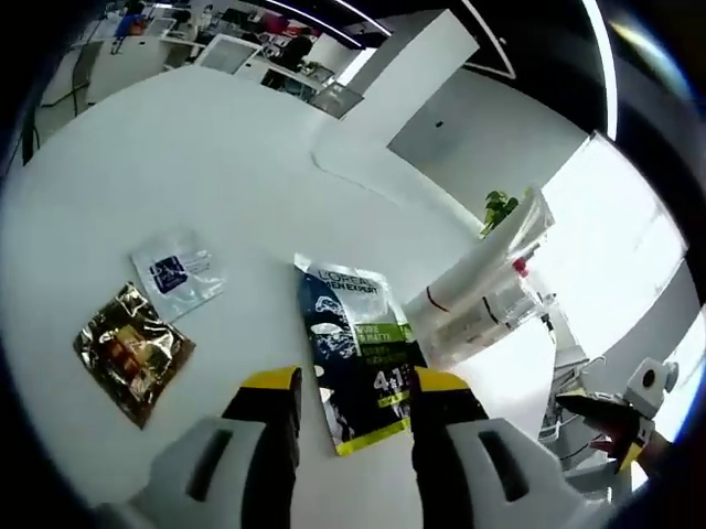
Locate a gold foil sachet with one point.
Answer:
(132,351)

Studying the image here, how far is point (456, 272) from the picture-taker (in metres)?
0.214

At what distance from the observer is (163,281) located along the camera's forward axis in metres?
0.110

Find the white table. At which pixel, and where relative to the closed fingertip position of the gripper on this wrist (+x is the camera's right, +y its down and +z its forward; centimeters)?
(221, 165), offset (-15.1, -16.2, 8.8)

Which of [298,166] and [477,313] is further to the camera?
[298,166]

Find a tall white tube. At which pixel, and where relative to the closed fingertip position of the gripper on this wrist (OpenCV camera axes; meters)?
(485, 259), offset (0.121, -0.056, 0.067)

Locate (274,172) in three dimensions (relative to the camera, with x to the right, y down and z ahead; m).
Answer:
(-0.107, -0.118, 0.268)

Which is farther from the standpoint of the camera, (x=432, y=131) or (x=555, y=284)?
(x=432, y=131)

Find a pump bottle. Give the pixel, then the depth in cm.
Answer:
[510, 289], 17.3 cm

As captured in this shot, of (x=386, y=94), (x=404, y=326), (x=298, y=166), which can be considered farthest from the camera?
(x=386, y=94)

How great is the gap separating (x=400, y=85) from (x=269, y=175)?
109.26 inches

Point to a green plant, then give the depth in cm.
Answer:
(499, 209), 86.4 cm

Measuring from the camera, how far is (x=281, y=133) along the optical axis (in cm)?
37.2

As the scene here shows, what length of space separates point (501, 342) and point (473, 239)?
1.856ft

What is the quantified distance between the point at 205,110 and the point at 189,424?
43.5 centimetres

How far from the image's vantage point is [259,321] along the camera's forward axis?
0.142 m

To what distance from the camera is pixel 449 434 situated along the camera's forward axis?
0.052m

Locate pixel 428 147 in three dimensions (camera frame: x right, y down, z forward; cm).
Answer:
(99.9, -165.9, 287.0)

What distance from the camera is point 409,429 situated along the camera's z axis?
14.9cm

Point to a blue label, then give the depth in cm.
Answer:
(177, 272), 12.0 cm

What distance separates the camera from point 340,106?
1.656 m

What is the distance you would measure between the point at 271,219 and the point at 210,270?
3.50 inches

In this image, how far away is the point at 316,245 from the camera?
0.228m
